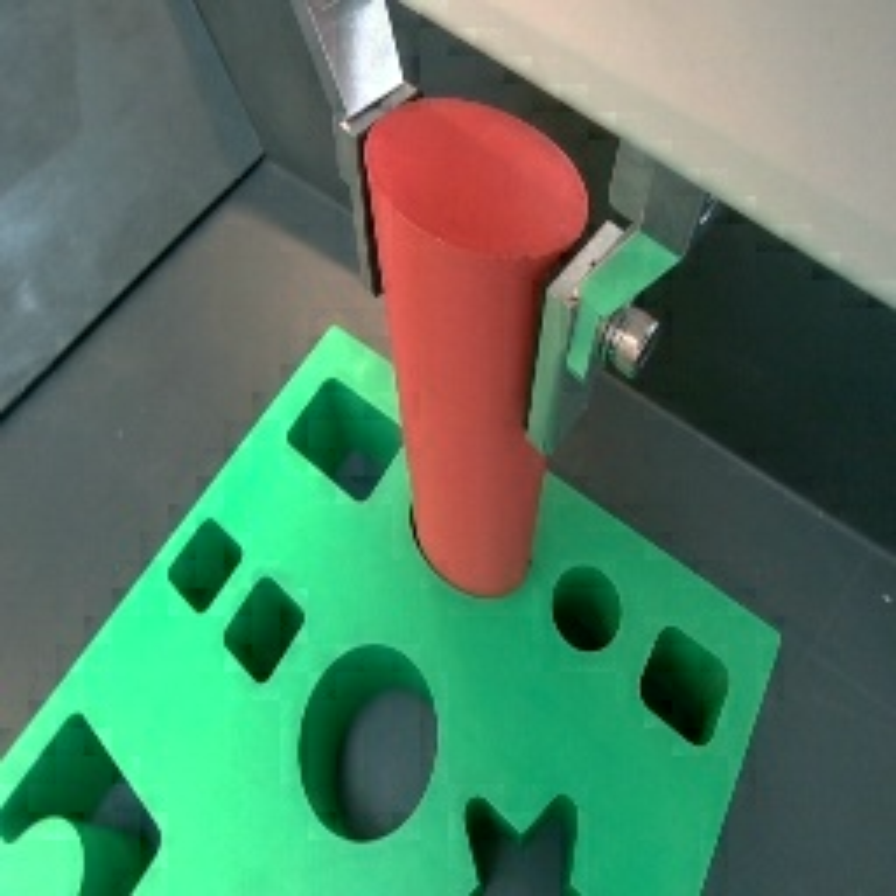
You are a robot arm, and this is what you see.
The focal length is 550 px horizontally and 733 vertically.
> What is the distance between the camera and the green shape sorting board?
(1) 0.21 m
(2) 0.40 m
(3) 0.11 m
1
